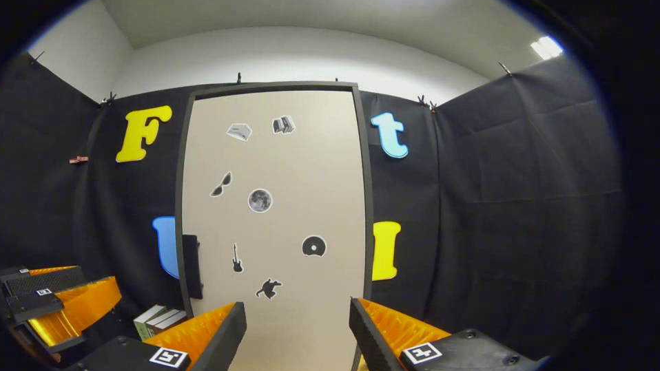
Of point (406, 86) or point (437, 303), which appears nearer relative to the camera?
point (437, 303)

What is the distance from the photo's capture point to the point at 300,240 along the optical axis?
394 millimetres

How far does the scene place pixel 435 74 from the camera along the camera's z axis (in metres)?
1.499

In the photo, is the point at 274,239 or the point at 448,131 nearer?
the point at 274,239

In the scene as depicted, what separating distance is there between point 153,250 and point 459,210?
139.0 cm

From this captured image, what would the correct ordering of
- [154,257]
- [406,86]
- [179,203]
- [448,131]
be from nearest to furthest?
[179,203] < [154,257] < [448,131] < [406,86]

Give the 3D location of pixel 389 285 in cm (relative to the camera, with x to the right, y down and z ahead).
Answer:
(37.4, 65.1, 114.1)

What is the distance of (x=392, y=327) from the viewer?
0.325 ft

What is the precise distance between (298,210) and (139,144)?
3.230 ft

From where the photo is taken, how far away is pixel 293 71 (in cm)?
120.8

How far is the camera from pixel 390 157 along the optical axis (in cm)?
120.7

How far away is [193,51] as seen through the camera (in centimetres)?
105.7

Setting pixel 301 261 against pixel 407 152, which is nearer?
pixel 301 261

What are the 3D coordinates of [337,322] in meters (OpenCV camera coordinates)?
(0.027, 0.311, 0.368)

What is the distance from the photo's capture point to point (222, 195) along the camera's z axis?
39.0cm

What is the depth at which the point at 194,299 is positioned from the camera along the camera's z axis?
0.330m

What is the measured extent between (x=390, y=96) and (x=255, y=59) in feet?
2.931

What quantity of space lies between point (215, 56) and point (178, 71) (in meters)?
0.272

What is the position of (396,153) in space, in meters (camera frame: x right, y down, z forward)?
(0.380, -0.205, 1.206)

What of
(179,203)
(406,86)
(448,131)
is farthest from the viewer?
(406,86)

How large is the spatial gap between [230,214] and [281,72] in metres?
1.184

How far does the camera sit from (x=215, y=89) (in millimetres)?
445

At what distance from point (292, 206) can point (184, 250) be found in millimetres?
239
